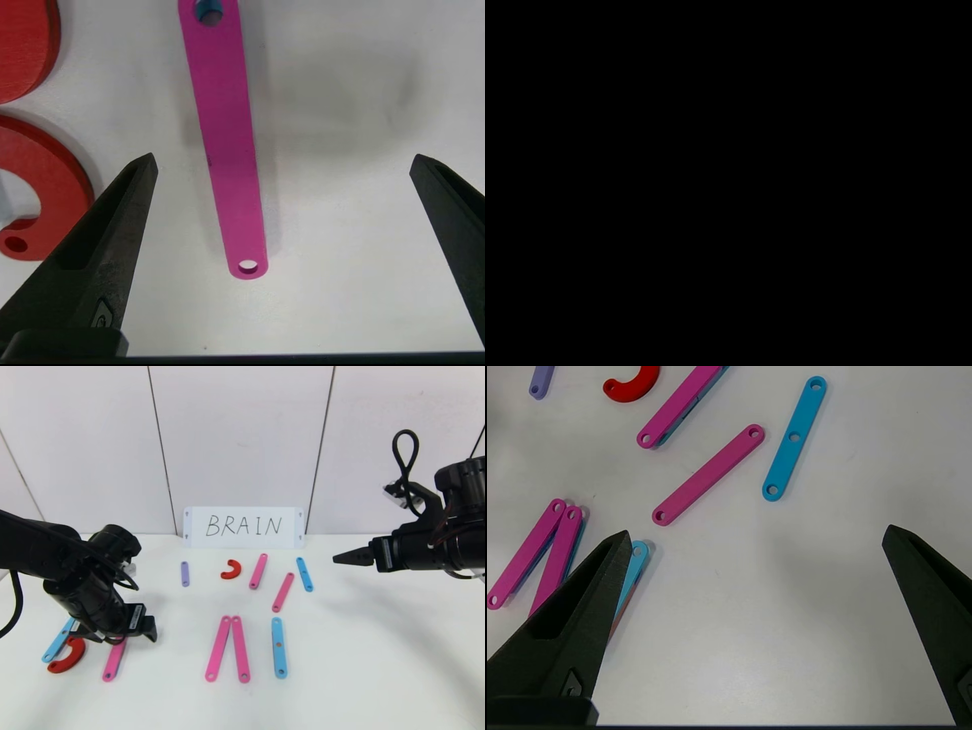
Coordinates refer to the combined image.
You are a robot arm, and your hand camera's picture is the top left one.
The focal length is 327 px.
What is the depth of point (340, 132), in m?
0.139
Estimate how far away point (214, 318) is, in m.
0.194
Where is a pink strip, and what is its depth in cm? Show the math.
Position in the image: (225, 141)
Edges: (203, 141), (252, 133)
Apparent span = √((252 - 203)² + (141 - 133)²) = 50 px
Physical span ≈ 2.0 cm
Depth = focal length × physical span / apparent span = 327 × 2.0 / 50 = 13.1 cm
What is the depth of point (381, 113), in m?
0.136
